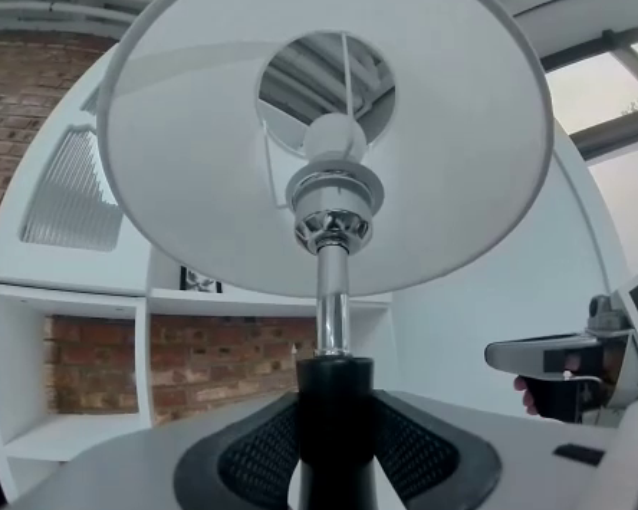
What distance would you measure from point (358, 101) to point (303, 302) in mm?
1327

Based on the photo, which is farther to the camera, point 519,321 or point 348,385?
point 519,321

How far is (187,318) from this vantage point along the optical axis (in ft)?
1.88

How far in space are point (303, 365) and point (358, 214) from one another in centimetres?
8.0

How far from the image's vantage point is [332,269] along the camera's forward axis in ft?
0.35

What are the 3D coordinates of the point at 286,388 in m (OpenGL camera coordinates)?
(-0.120, -0.475, -0.685)

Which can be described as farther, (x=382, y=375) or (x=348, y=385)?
(x=382, y=375)

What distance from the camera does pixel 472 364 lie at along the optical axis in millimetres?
701

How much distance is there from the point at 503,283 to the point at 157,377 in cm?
120.6

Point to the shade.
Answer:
(197,127)

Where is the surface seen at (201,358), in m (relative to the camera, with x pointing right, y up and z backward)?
(-0.351, -0.298, -0.557)

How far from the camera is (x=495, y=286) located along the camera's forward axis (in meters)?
0.70

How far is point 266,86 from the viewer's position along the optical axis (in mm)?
1187

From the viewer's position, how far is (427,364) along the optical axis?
0.85 meters

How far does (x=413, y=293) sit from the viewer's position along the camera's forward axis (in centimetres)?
97.8

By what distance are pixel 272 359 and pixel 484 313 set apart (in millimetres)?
842

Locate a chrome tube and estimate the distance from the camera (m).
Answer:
(329, 298), 0.102 m

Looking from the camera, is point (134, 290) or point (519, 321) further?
point (519, 321)

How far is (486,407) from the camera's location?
60.4 cm
